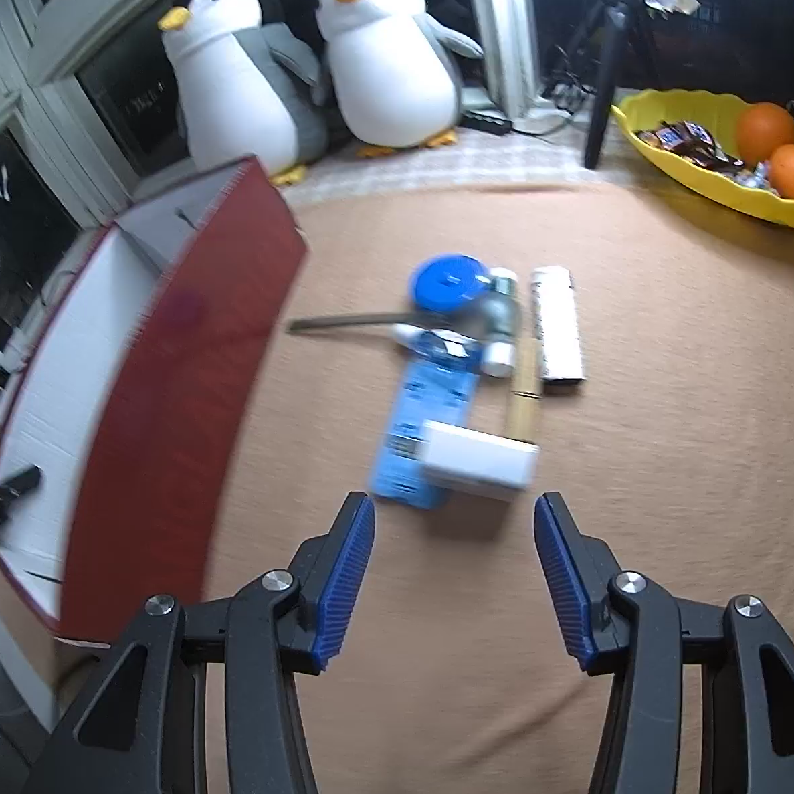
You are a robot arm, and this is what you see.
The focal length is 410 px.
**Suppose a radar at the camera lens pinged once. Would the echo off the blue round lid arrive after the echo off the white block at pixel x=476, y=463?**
Yes

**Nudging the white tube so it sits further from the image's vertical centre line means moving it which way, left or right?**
Right

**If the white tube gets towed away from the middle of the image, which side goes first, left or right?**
Right

